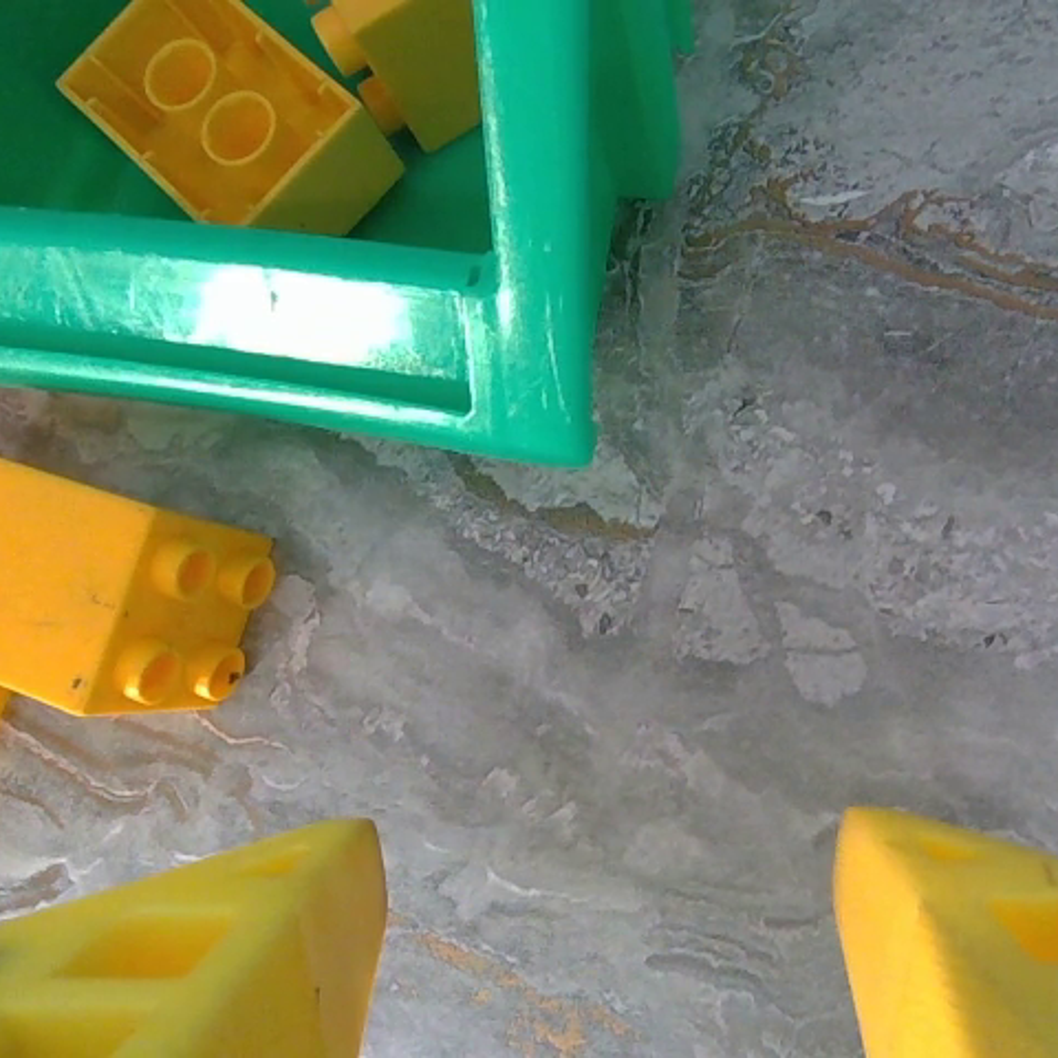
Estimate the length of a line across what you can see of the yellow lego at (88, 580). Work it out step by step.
Actual size ≈ 3.2 cm
Edges: (52, 705), (114, 493)
Size in pixels = sqrt((114 - 52)^2 + (705 - 493)^2) = 221 px
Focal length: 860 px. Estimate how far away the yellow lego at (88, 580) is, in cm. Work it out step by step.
Depth = focal length * actual size / size in pixels = 860 * 3.2 / 221 = 12.5 cm
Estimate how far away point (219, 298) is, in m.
0.116
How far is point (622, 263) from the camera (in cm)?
14.9
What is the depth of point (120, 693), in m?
0.127
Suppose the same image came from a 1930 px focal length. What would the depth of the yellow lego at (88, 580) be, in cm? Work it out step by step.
Depth = focal length * actual size / size in pixels = 1930 * 3.2 / 221 = 27.9 cm
